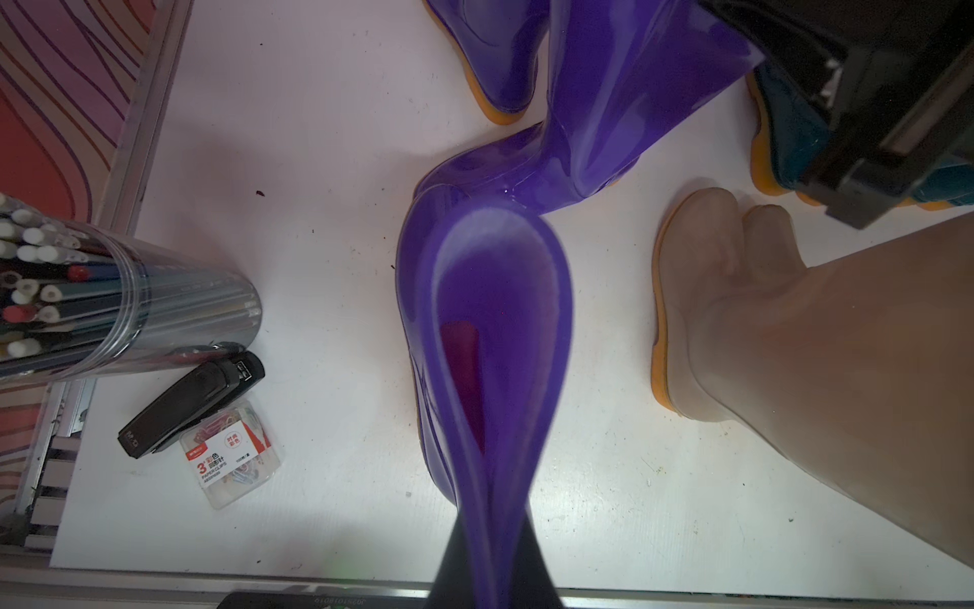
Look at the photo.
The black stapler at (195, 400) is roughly 3.4 cm across.
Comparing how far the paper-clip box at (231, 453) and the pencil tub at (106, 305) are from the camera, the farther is the paper-clip box.
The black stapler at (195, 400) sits 27.6 cm from the camera.
